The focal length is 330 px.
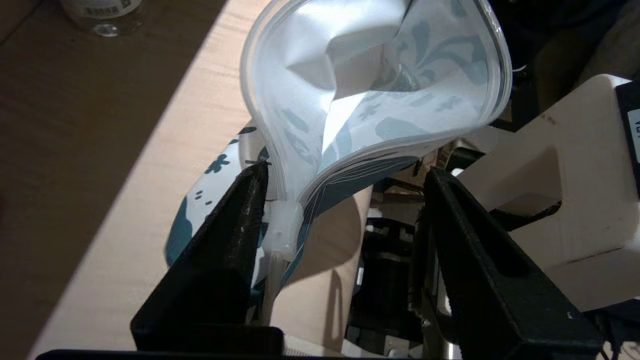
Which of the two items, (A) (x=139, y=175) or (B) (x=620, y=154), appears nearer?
(B) (x=620, y=154)

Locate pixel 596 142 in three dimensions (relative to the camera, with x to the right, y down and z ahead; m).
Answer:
(0.198, -0.031, 0.231)

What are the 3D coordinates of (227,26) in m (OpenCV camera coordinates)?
(-0.099, -0.171, 0.346)

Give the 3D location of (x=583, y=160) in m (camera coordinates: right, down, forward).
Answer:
(0.195, -0.018, 0.238)

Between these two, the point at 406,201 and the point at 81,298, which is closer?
the point at 81,298

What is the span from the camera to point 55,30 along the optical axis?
0.300m

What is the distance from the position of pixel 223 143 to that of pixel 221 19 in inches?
5.96

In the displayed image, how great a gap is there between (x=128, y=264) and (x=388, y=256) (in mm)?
735

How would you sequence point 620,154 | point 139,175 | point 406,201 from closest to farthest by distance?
point 620,154 < point 139,175 < point 406,201

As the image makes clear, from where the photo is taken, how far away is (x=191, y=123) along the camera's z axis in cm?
29.5

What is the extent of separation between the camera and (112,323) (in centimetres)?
22.4

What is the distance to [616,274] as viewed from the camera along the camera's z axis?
228 mm

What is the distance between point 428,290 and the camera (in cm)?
43.0

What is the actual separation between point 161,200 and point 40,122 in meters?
0.120

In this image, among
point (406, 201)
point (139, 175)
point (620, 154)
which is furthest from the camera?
point (406, 201)

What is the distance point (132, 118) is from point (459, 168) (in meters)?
0.414

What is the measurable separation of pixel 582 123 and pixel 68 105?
1.376ft

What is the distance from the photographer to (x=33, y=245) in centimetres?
23.1

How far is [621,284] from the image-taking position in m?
0.243

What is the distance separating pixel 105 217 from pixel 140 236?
0.031 m

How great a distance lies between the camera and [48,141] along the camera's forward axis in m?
0.261

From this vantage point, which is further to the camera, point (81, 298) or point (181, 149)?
point (181, 149)

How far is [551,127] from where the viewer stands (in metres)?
0.281
